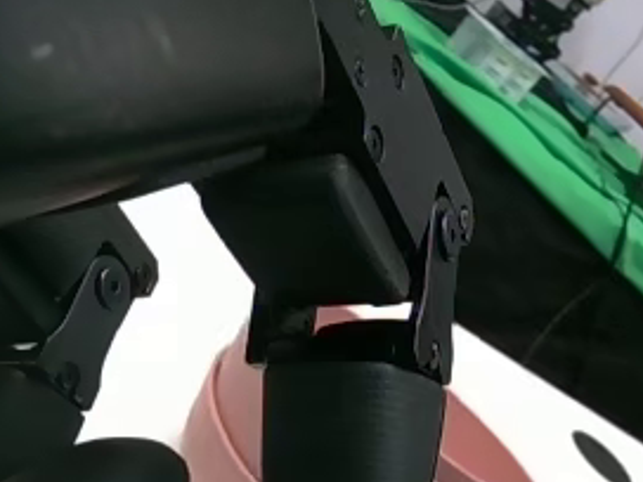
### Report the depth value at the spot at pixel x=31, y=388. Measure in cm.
Estimated at 13.3cm.

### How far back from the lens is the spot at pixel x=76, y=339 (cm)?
13.9cm from the camera.

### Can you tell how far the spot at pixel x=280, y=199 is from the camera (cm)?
The spot at pixel x=280, y=199 sits about 12.7cm away.

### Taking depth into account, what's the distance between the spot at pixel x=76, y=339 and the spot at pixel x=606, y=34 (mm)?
About 2138mm apart.

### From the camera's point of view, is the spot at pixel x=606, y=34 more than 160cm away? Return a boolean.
True

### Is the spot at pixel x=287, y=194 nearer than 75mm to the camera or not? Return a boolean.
False

